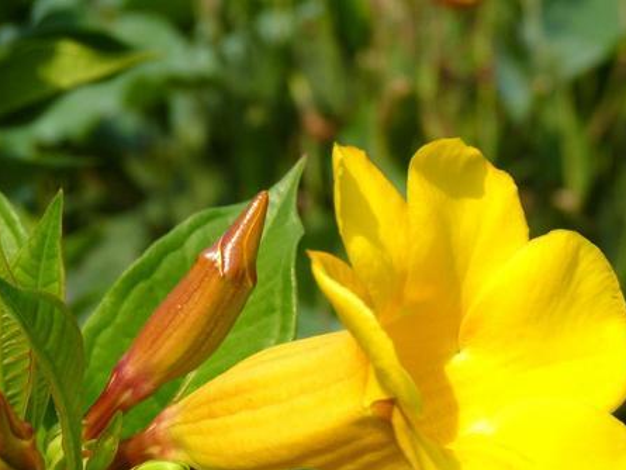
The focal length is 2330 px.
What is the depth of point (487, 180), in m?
0.454
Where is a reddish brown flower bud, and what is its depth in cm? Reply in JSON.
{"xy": [186, 318], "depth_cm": 43.6}
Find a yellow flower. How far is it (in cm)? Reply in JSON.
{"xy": [446, 367], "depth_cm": 46.2}
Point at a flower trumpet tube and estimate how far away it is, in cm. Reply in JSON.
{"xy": [280, 420], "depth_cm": 42.6}
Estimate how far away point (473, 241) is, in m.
0.450
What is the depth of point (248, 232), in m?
0.434
